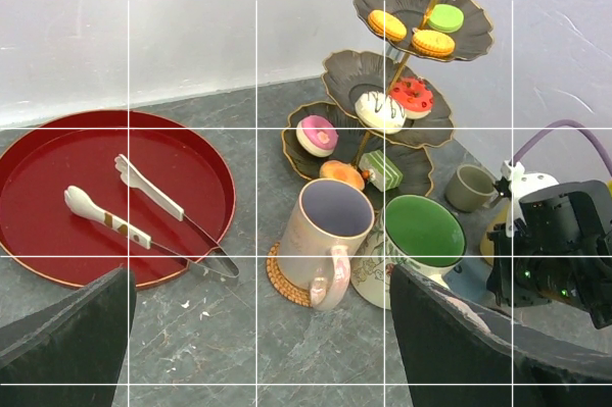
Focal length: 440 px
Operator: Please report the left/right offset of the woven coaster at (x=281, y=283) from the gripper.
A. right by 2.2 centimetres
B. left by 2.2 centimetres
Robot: A
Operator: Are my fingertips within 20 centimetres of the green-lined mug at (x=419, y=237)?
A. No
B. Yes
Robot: A
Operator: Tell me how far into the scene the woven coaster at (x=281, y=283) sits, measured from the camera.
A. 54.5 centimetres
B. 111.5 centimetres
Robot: A
